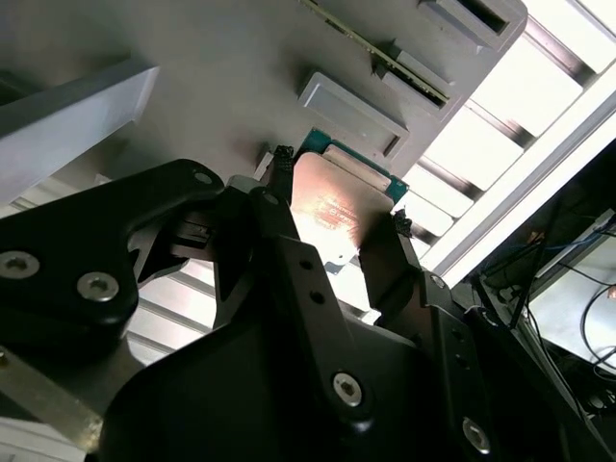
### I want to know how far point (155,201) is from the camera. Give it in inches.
3.6 in

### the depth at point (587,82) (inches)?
7.7 in

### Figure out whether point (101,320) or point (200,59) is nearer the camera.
Point (101,320)

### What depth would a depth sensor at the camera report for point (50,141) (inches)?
5.0 in

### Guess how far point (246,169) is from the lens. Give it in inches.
8.6 in

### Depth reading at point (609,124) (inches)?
8.1 in

